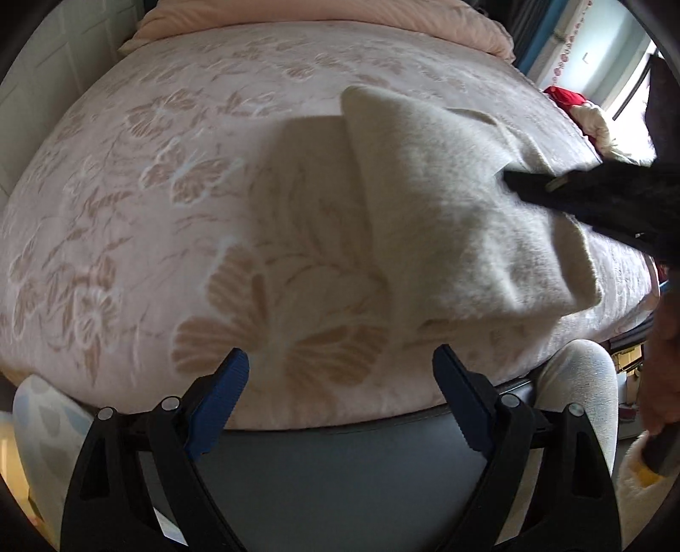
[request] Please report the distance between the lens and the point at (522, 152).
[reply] 22.3 cm
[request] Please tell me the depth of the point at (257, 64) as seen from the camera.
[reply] 33.2 cm
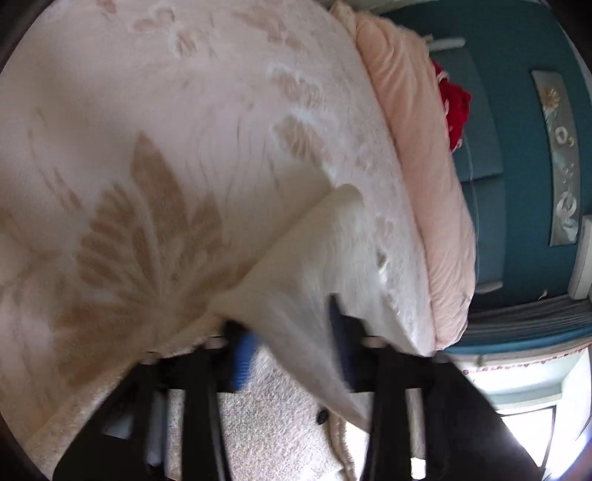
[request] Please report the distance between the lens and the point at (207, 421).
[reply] 4.2 cm
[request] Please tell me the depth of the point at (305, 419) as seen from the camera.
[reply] 16.8 cm
